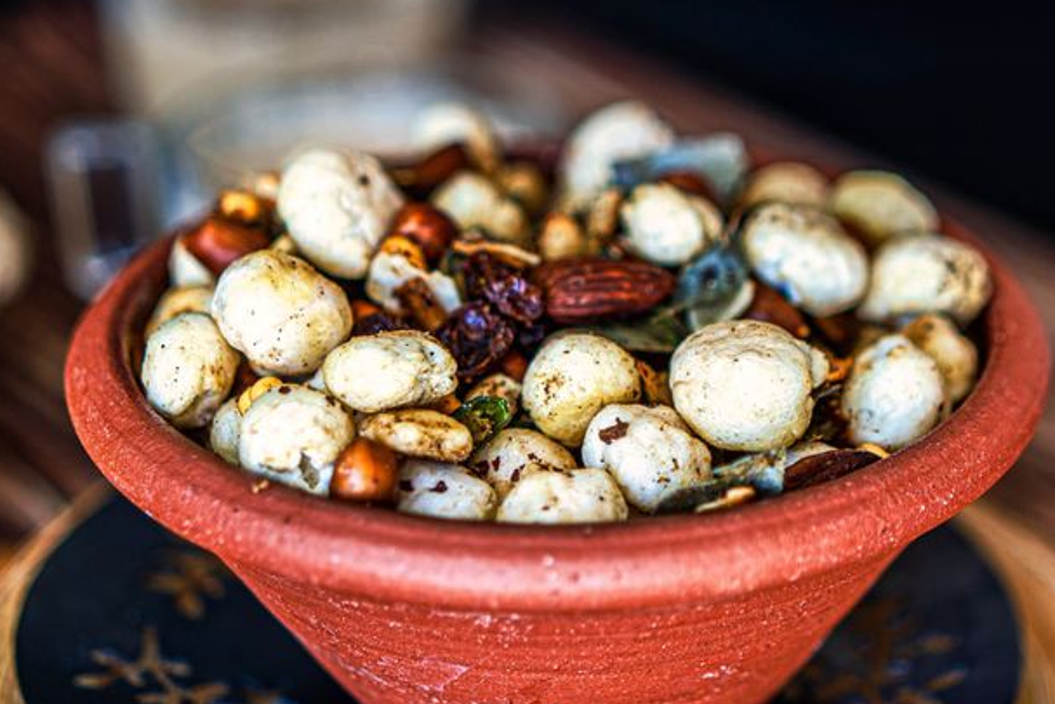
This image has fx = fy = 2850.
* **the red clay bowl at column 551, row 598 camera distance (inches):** 16
